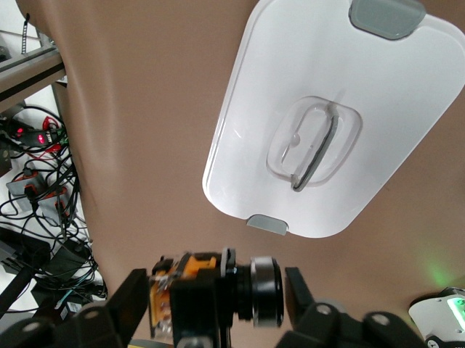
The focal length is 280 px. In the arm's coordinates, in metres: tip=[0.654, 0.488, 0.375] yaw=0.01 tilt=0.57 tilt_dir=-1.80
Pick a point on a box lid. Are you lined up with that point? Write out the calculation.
Box lid: at (254, 130)
Going straight down, the gripper lands at: (250, 112)
Offset right in the picture ~ 0.006 m
Offset up in the picture ~ -0.024 m
Picture right, in the arm's axes = (cos(yaw), sin(yaw)) = (cos(0.01), sin(0.01)) = (1.000, 0.010)
Picture up, in the arm's axes = (-sin(yaw), cos(yaw)) = (-0.010, 1.000)
Move = offset right * picture right + offset up * picture up = 0.006 * (1.000, 0.010) + (-0.024) * (-0.010, 1.000) = (0.006, -0.024) m
New position = tip + move = (0.654, 0.488) + (0.006, -0.024) = (0.660, 0.464) m
Distance to move = sqrt(0.006**2 + (-0.024)**2) = 0.025 m
Lined up (within 0.02 m)? 0.025 >= 0.02, so no
